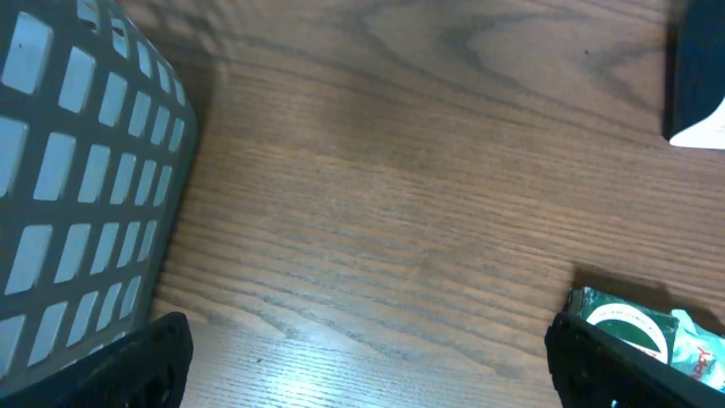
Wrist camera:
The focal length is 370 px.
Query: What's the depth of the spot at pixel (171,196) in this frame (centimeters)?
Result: 25.4 centimeters.
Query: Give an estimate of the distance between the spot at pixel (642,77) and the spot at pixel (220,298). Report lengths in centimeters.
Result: 37.0 centimeters.
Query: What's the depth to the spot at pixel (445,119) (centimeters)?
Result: 28.5 centimeters.
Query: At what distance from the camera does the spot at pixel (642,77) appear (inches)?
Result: 11.2 inches.
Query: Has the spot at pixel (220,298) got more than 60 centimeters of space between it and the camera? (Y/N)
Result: N.
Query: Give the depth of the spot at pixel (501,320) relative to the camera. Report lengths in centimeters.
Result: 27.5 centimeters.
